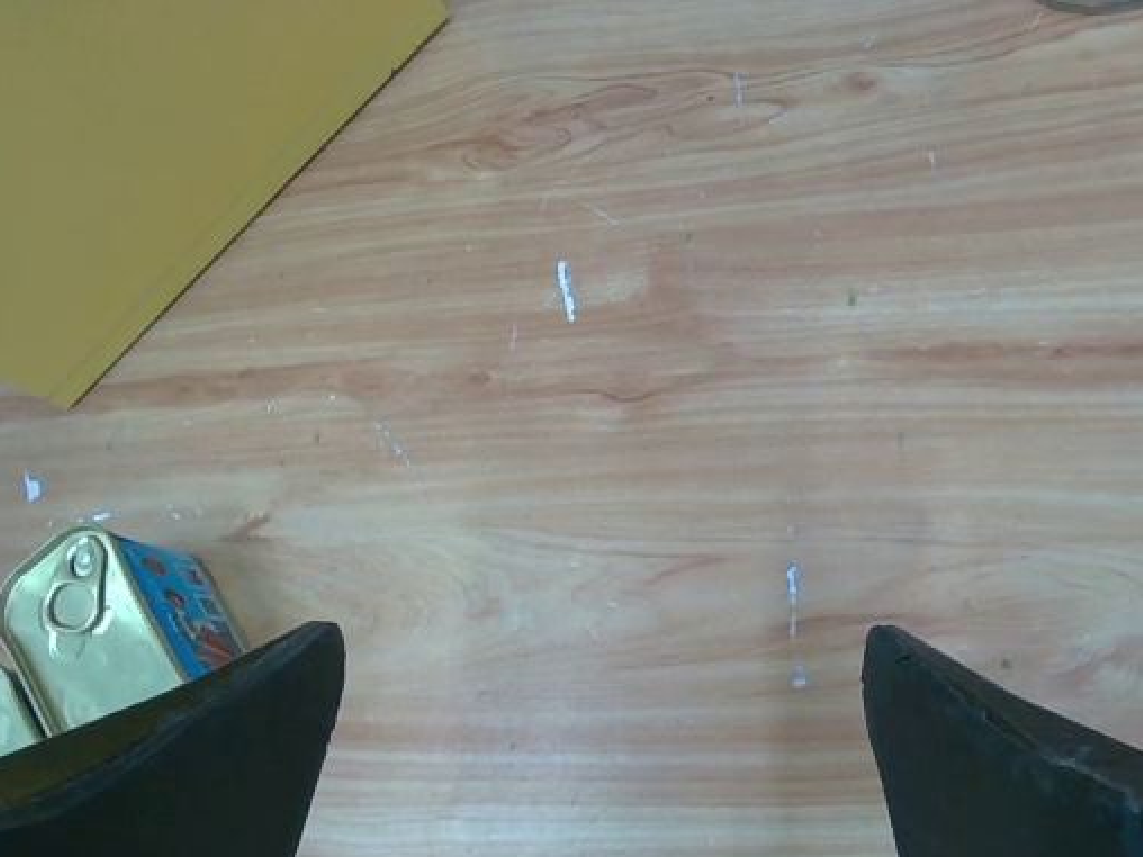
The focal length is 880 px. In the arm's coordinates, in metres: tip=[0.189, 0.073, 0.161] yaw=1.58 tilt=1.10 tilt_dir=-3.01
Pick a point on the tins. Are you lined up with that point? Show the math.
Tins: at (104, 619)
Spot straight below the gripper: (722, 690)
Offset right in the image ≈ -0.208 m
Offset up in the image ≈ 0.023 m
Image right, in the arm's axes = (cos(yaw), sin(yaw)) = (cos(1.58), sin(1.58)) = (-0.009, 1.000)
Image up, in the arm's axes = (-sin(yaw), cos(yaw)) = (-1.000, -0.009)
Move = offset right × image right + offset up × image up = -0.208 × (-0.009, 1.000) + 0.023 × (-1.000, -0.009) = (-0.021, -0.208) m
Target = tip + move = (0.189, 0.073) + (-0.021, -0.208) = (0.168, -0.135) m
Distance to move = √((-0.021)² + (-0.208)²) = 0.209 m
Lined up (within 0.02 m)? 0.209 ≥ 0.02, so no
